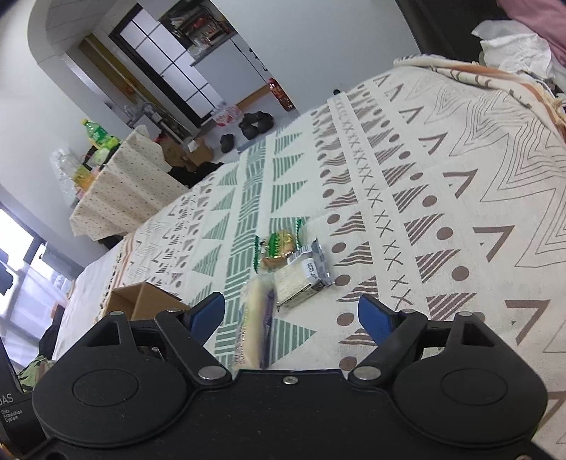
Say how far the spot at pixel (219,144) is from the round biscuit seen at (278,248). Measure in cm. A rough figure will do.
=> 215
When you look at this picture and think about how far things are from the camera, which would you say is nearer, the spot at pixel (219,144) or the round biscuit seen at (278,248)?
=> round biscuit seen at (278,248)
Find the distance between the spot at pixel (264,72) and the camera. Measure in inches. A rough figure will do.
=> 89
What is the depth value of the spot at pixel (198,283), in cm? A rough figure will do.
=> 42
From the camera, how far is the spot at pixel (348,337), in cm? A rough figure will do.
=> 23
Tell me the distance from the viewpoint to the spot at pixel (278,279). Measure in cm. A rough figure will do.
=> 30
